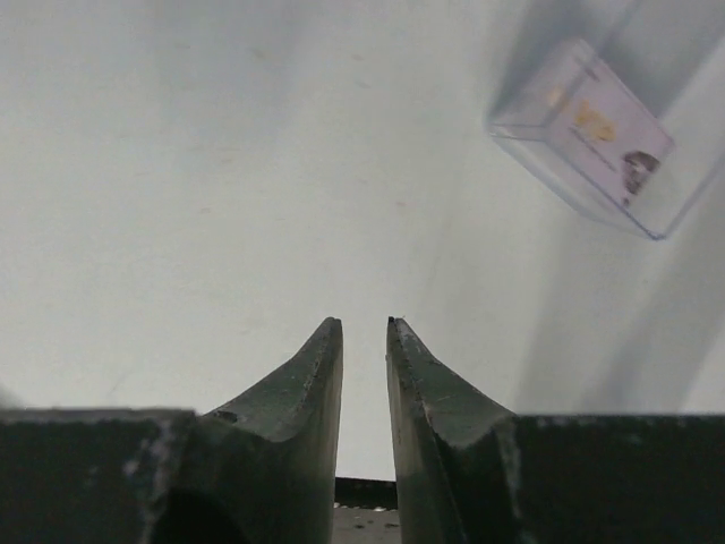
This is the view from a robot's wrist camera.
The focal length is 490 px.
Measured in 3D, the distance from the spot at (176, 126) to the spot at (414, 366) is 19.9 centimeters.
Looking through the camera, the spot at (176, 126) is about 24.5 centimeters away.
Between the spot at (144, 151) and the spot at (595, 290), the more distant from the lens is the spot at (595, 290).
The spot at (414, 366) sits 10.4 centimeters from the camera.
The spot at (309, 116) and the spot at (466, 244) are 11.8 centimeters apart.
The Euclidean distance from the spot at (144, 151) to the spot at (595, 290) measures 28.6 centimeters.
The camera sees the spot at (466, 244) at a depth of 29.5 centimeters.
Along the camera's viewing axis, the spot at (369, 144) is 26.7 centimeters out.
